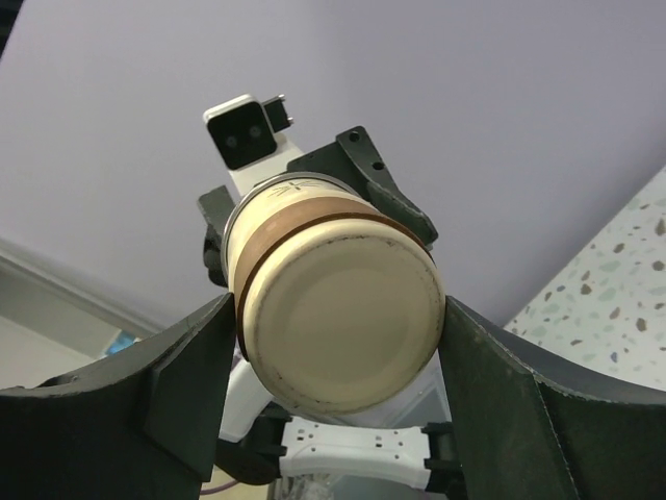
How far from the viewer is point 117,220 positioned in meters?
0.688

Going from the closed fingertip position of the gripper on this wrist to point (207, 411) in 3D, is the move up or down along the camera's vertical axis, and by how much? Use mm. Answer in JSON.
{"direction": "down", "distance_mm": 25}

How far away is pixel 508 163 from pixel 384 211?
524mm

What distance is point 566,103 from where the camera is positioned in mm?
637

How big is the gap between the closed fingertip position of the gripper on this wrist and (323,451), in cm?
43.9

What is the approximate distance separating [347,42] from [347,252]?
0.564 metres

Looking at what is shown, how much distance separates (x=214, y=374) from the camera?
0.391 feet

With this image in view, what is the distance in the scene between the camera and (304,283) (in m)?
0.116

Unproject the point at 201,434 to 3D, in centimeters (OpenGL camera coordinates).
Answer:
(-3.7, -4.7, -10.8)

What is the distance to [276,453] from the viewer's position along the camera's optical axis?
0.515 metres

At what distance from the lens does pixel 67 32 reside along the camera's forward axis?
22.37 inches

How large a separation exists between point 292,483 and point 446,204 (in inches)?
28.01

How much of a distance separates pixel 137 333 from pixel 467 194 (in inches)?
25.78

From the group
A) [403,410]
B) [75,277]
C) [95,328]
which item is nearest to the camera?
[75,277]

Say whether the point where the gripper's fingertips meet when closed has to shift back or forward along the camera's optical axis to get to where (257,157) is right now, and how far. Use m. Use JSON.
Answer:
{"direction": "forward", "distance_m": 0.148}

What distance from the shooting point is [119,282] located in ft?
2.424

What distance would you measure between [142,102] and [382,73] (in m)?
0.364

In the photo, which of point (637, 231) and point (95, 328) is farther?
point (95, 328)

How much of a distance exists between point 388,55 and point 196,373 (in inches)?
23.64

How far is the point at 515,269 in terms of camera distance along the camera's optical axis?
76.1 cm

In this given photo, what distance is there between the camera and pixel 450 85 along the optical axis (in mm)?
619

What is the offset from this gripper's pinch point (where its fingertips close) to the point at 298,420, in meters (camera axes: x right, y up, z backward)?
(-0.057, -0.205, -0.406)

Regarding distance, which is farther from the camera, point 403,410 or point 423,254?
point 403,410

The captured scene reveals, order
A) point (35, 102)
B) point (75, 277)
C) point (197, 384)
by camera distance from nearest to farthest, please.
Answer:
1. point (197, 384)
2. point (35, 102)
3. point (75, 277)

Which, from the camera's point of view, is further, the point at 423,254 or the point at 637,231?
the point at 637,231

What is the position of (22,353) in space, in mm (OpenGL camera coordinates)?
(-1954, -596, -2477)

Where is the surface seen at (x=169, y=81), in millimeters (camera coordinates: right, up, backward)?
(-255, 258, -600)
